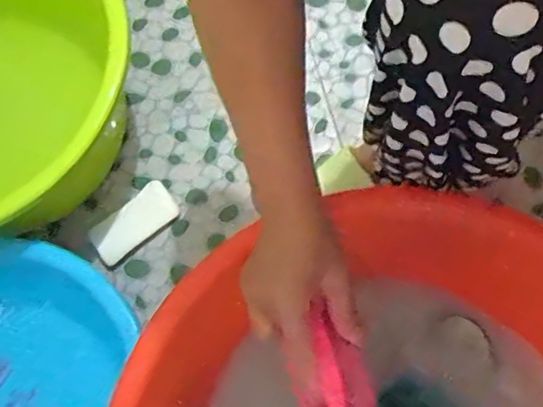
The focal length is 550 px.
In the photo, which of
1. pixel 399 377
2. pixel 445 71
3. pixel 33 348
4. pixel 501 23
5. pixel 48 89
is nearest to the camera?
pixel 501 23

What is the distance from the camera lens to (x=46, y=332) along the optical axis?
607 millimetres

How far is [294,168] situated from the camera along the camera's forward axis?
0.426 meters

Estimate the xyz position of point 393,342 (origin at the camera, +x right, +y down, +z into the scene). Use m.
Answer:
(0.122, 0.139, 0.548)

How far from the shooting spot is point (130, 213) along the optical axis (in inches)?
25.99

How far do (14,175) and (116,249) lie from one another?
1.629 feet

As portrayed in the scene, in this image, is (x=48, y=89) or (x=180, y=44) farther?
(x=48, y=89)

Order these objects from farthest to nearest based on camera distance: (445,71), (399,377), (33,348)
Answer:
(33,348) > (399,377) > (445,71)

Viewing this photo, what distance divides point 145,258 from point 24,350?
0.517ft

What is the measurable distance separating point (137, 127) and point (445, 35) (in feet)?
1.753

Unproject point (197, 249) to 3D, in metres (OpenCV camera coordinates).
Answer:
(-0.087, 0.054, 0.654)

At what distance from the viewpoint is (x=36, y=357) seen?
0.598m

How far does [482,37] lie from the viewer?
220 millimetres

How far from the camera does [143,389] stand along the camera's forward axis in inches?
17.60

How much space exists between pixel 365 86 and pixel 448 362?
352 mm

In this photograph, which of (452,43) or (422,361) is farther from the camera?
(422,361)

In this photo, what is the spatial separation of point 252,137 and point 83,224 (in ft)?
1.022

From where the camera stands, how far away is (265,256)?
0.415 meters

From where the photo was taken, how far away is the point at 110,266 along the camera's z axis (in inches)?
25.26

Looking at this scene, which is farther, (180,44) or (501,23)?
(180,44)

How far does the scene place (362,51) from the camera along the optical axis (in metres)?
0.720

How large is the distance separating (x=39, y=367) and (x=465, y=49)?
0.550 m

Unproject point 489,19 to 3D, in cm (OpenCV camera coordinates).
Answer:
(8.4, -7.1, 21.1)
